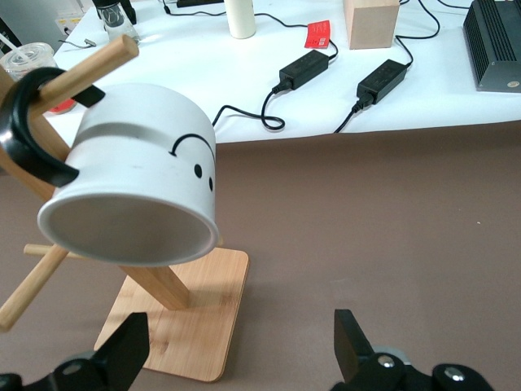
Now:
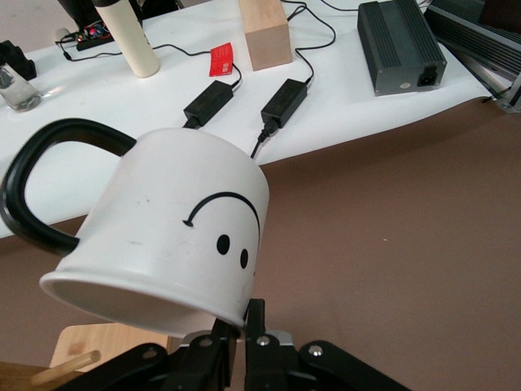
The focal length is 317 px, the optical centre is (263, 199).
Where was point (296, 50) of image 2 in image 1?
[397, 36]
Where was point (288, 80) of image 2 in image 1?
[388, 60]
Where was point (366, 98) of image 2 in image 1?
[467, 92]
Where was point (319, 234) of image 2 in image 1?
[408, 204]
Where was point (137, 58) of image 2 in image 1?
[239, 18]
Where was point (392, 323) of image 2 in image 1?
[481, 301]
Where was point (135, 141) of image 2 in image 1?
moved
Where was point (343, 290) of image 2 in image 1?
[429, 260]
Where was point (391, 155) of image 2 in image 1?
[491, 146]
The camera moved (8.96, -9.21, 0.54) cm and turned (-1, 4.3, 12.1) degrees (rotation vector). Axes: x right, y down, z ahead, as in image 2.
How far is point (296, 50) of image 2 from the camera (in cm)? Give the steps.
Match in image 1: (397, 36)
Lens distortion: small
With the camera's turn undone = (397, 36) rotated by (1, -4.3, -12.1) degrees = (334, 11)
Parallax in y = 11 - 50 = -39 px
Pixels from centre = 11 - 199 = -188 px
Depth = (focal length * move down - pixels from centre * move ahead) / parallax = (317 * (-9.21) - (-188) * 0.54) / (-39) = (-2919.57 - (-101.52)) / (-39) = -2818.05 / (-39) = 72.3 cm
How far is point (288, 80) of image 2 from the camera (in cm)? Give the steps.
Match in image 1: (388, 60)
Lens distortion: small
With the camera's turn undone = (388, 60) rotated by (1, -4.3, -12.1) degrees = (331, 36)
Parallax in y = 36 - 80 = -44 px
Pixels from centre = 36 - 199 = -163 px
Depth = (focal length * move down - pixels from centre * move ahead) / parallax = (317 * (-9.21) - (-163) * 0.54) / (-44) = (-2919.57 - (-88.02)) / (-44) = -2831.55 / (-44) = 64.4 cm
